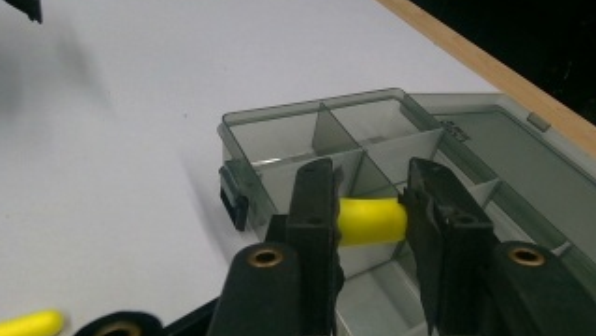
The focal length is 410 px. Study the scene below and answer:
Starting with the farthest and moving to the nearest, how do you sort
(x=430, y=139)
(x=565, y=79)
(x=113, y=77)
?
1. (x=565, y=79)
2. (x=113, y=77)
3. (x=430, y=139)

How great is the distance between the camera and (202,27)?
39.9 centimetres

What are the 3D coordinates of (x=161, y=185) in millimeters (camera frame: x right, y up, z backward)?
(-78, -10, -243)

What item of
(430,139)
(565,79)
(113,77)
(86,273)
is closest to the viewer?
(86,273)

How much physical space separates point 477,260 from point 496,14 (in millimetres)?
1576

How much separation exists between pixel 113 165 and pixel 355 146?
143 millimetres

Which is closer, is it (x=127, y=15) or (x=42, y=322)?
(x=42, y=322)

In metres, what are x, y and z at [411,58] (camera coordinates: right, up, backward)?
(0.119, 0.114, -0.414)

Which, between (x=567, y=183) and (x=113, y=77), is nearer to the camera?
(x=567, y=183)

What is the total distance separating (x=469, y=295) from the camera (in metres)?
0.073

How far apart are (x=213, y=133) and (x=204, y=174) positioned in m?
0.040

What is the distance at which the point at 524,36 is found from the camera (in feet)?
4.429

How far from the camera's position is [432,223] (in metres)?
0.079

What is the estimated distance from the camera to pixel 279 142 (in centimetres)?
25.7

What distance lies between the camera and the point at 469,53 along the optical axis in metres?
0.493

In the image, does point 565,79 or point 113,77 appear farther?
point 565,79

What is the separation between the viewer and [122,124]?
0.914 feet

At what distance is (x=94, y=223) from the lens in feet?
0.716

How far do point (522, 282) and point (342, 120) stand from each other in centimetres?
21.5

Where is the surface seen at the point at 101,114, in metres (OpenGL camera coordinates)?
(-0.130, 0.036, -0.283)

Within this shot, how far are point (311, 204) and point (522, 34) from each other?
61.72 inches

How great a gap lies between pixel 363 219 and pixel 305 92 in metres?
0.258

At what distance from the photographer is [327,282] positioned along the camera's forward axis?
7.4 centimetres
